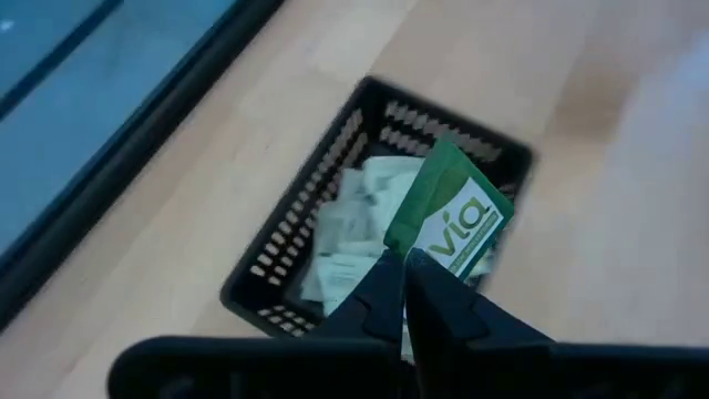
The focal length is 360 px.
Camera-to-surface at (164, 146) range (inches)?
About 10.3 inches from the camera.
Need depth of the surface at (90, 346) from the camera. (in inches)
Close to 8.5 inches.
Please compute the straight-line distance between the surface at (305, 222) and the surface at (90, 346). (in inches)
I'd say 5.9 inches.
How far away from the viewer does the surface at (305, 222) sit (inches)?
Somewhere near 8.7 inches.
